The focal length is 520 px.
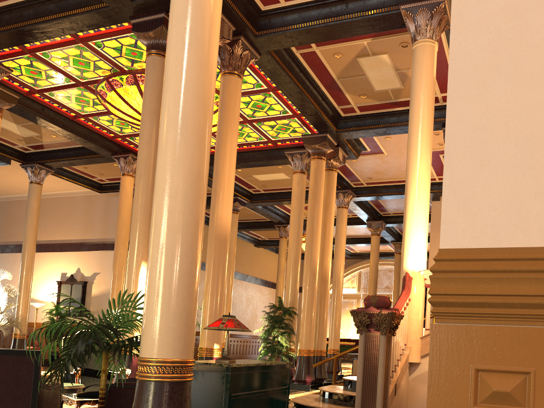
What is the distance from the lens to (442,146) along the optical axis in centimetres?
1345

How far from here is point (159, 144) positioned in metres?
3.74

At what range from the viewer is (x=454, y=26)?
5.06ft

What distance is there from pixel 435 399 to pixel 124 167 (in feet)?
47.8

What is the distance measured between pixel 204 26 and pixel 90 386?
401cm

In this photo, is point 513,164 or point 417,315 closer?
point 513,164

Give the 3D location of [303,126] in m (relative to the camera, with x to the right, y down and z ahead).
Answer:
(0.74, -1.80, 13.01)

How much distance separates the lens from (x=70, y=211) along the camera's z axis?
68.1 ft

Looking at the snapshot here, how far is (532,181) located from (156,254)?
2631mm

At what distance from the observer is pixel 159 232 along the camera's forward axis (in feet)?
11.6

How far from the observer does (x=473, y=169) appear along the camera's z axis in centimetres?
140

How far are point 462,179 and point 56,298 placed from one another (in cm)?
2079

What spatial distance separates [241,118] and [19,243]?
13.1m

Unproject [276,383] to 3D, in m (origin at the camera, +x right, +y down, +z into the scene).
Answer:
(0.05, 1.74, 4.93)

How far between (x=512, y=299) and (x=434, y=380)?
0.93 feet

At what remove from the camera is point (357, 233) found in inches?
943

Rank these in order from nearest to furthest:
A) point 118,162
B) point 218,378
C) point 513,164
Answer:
point 513,164 → point 218,378 → point 118,162

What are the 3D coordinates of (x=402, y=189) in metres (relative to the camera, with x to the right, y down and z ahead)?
(4.12, -0.46, 16.63)

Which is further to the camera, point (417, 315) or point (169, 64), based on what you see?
point (417, 315)

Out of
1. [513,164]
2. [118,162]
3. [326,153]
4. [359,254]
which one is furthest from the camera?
[359,254]

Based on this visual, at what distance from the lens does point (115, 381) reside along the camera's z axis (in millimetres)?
7562

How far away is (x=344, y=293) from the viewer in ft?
94.9

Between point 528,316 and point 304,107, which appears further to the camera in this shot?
point 304,107
